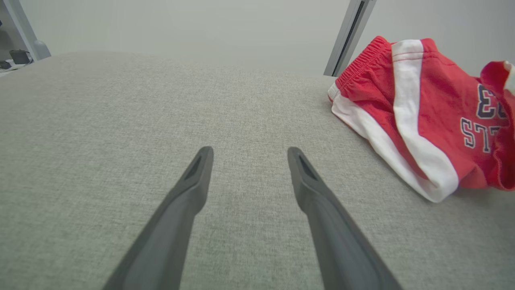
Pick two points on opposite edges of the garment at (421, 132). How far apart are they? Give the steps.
Real size ≈ 13.3 cm
Endpoints: (421, 40), (421, 194)
Size in pixels = 194 − 40 = 154 px
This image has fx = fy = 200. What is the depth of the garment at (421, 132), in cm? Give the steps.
Distance from the camera = focal length × real size ÷ size in pixels = 200 × 13.3 ÷ 154 = 17.3 cm
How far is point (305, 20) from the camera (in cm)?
55.0
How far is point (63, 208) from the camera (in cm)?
12.3
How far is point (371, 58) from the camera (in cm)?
19.4
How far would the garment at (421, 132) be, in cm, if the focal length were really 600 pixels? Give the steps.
Distance from the camera = focal length × real size ÷ size in pixels = 600 × 13.3 ÷ 154 = 51.8 cm
